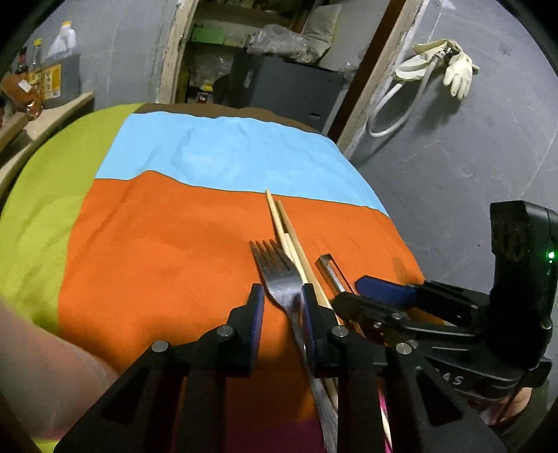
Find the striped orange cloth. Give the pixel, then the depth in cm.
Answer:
(167, 244), 13.5 cm

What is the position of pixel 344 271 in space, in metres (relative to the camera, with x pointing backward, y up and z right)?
(-0.175, -0.030, 0.054)

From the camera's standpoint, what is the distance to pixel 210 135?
229 millimetres

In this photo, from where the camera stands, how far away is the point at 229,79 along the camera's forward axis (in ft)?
3.55

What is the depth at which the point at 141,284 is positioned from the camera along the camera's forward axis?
111mm

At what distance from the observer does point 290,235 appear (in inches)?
6.89

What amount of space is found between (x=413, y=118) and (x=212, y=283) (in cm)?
88.1

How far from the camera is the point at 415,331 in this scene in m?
0.09

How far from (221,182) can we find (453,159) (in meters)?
0.73

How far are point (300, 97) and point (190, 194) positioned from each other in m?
1.03

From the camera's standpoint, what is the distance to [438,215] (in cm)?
58.7

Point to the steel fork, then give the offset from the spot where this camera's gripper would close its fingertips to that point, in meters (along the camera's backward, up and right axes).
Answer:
[279, 275], offset (-0.011, 0.008, 0.000)

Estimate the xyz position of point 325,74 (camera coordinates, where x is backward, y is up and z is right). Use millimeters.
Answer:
(-860, 831, 235)

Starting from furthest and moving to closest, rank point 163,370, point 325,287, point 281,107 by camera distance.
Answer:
point 281,107 → point 325,287 → point 163,370

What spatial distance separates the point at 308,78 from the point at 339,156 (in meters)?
0.84

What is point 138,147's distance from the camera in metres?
0.18

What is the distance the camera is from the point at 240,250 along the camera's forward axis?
0.16m

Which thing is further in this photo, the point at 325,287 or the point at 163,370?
the point at 325,287

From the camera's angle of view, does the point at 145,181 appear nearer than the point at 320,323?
No
